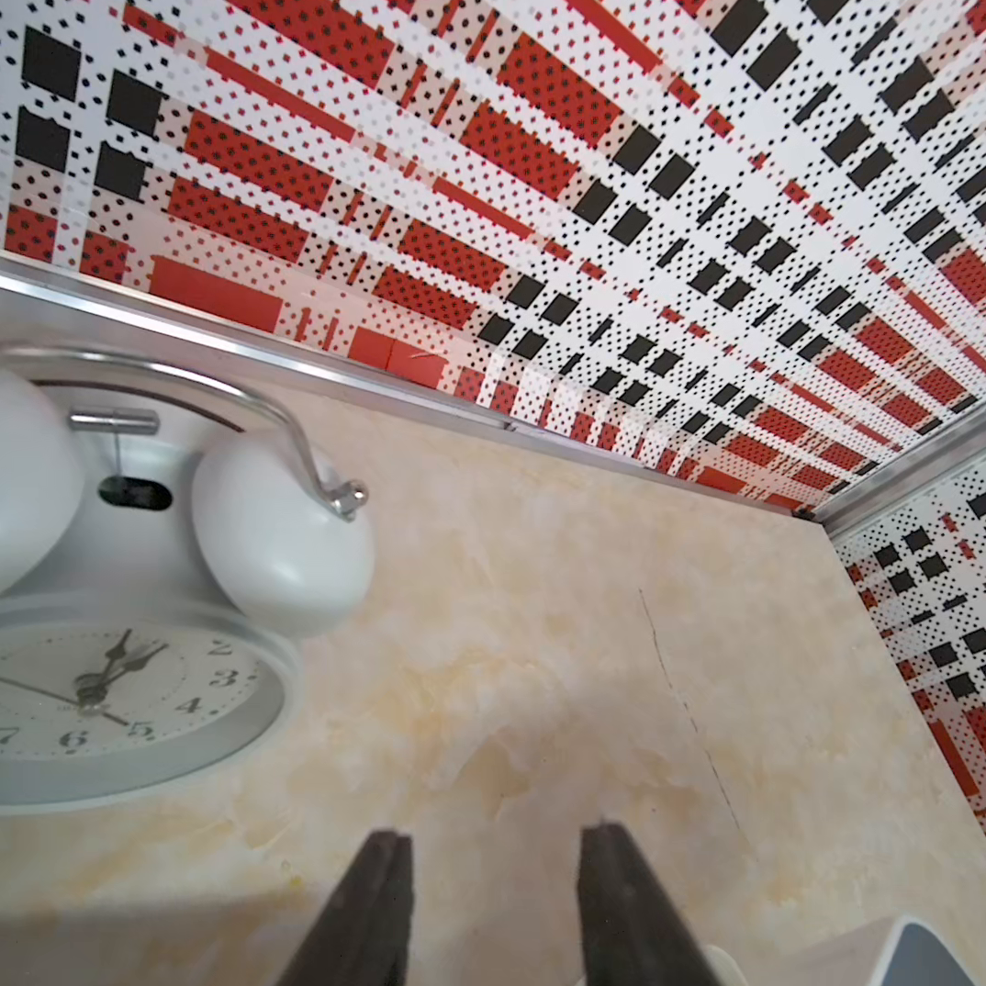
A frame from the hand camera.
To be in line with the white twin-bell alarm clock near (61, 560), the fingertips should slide 8 centimeters to the left.
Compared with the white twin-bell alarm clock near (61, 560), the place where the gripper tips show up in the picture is lower.
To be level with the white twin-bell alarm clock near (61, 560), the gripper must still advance 4 centimeters.
